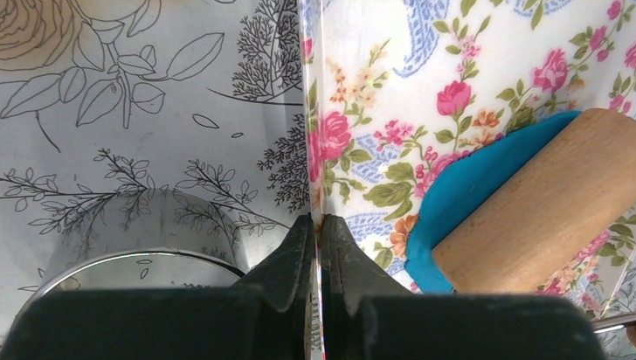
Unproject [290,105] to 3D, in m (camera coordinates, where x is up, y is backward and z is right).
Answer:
(0.026, -0.129, -0.009)

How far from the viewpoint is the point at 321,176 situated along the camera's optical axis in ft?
0.458

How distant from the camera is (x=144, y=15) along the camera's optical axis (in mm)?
103

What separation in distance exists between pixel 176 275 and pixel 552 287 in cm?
22.9

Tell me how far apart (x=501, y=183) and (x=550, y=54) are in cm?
6.0

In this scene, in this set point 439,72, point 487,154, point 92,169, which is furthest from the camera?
point 487,154

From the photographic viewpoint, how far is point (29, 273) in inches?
5.02

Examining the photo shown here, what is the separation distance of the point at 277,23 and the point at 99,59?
5.2 cm

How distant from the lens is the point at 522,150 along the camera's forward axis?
0.171 metres

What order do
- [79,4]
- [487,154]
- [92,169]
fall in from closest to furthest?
[79,4] → [92,169] → [487,154]

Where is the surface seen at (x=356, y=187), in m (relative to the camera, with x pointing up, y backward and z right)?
(-0.003, -0.151, 0.016)

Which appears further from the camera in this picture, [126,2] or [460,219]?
[460,219]

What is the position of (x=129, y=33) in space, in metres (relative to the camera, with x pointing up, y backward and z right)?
(0.040, -0.104, -0.052)

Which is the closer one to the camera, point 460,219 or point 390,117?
point 390,117

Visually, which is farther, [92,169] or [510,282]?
[510,282]

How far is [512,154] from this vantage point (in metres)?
0.170

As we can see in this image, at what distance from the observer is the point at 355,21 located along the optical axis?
120 millimetres

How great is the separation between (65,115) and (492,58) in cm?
14.8

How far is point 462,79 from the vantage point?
5.66 inches

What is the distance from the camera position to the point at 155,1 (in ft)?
0.337

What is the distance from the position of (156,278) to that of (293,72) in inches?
3.65

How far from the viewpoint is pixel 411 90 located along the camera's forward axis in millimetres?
138

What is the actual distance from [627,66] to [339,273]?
182 mm
